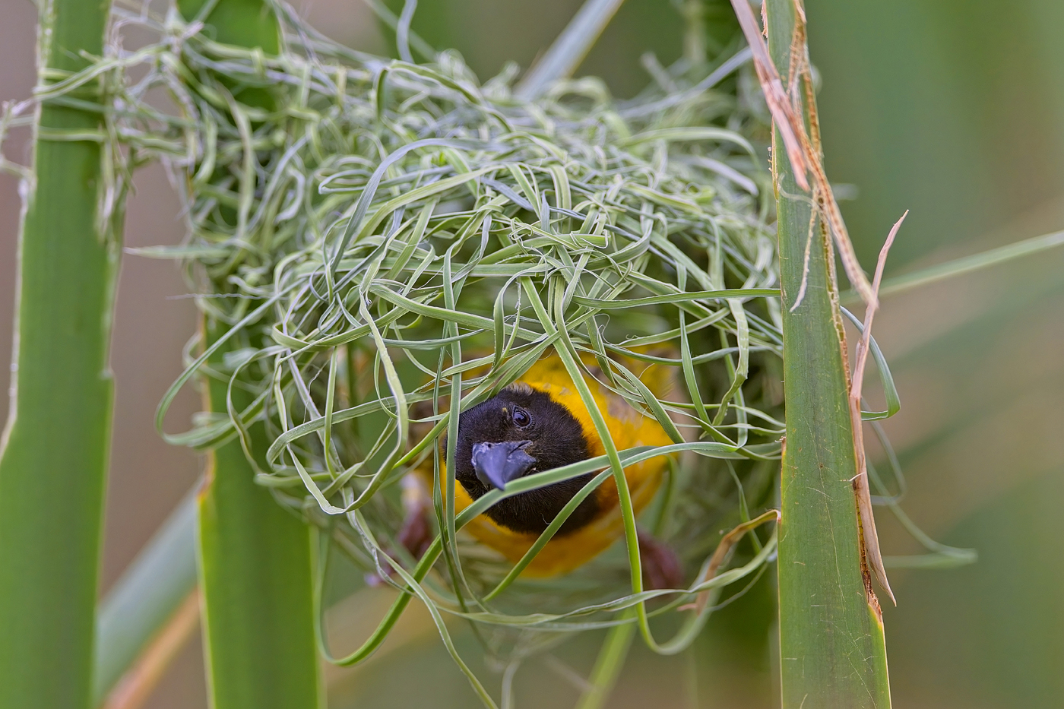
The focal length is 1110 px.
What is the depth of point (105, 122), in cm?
27.5
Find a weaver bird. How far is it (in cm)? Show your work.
Position in the image: (549, 444)
Endpoints: (423, 478), (666, 461)
Size in pixels = √((666 - 423)² + (478 - 461)²) = 244 px
Actual size ≈ 5.9 cm
Distance = focal length × actual size / size in pixels = 1110 × 5.9 / 244 = 26.8 cm
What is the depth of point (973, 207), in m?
0.332
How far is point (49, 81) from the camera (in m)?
0.267
